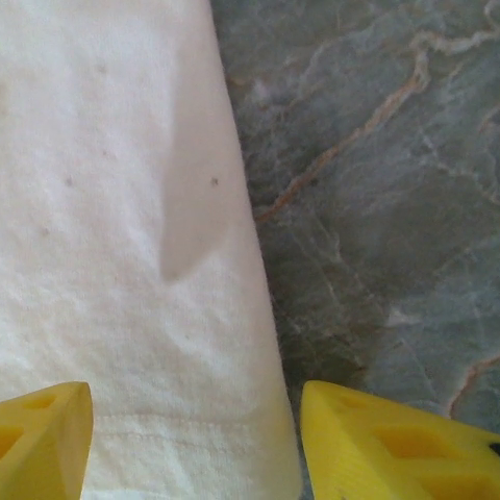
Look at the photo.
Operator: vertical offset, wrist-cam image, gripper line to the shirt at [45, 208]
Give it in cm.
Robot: up 3.6cm
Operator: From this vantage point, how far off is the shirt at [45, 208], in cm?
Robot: ~10.3cm
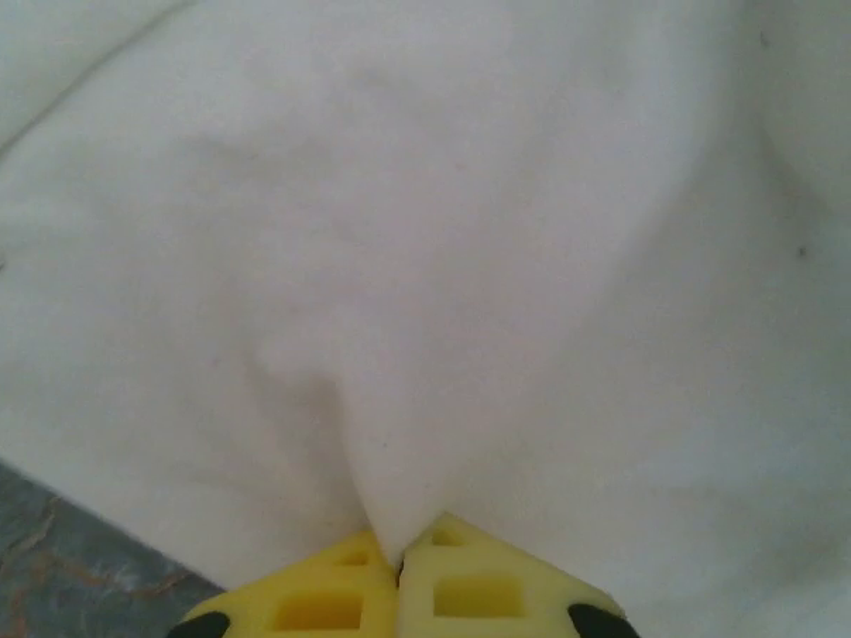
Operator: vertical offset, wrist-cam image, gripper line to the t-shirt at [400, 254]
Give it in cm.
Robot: up 4.3cm
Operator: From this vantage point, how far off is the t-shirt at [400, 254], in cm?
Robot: ~9.7cm
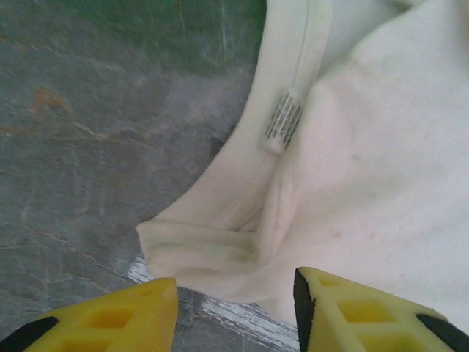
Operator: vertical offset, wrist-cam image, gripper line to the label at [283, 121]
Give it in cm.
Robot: up 3.8cm
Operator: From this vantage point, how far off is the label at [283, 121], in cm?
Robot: ~13.0cm
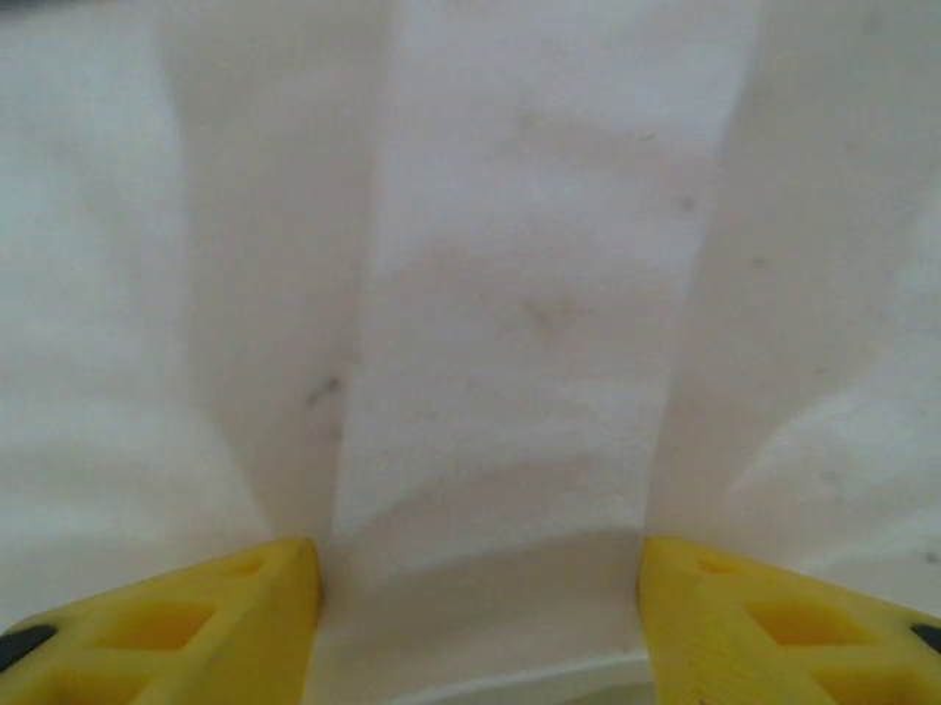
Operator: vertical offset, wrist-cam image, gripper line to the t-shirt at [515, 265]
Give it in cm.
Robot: up 4.4cm
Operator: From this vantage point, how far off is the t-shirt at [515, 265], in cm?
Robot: ~9.2cm
